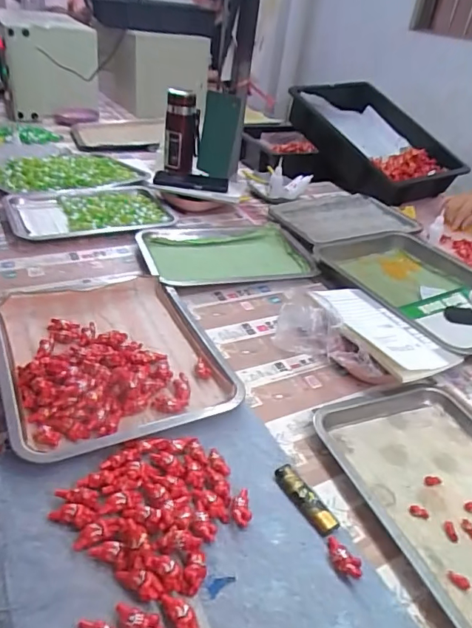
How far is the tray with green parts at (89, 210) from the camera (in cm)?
99.7
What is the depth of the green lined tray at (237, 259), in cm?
91.1
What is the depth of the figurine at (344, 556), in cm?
43.4
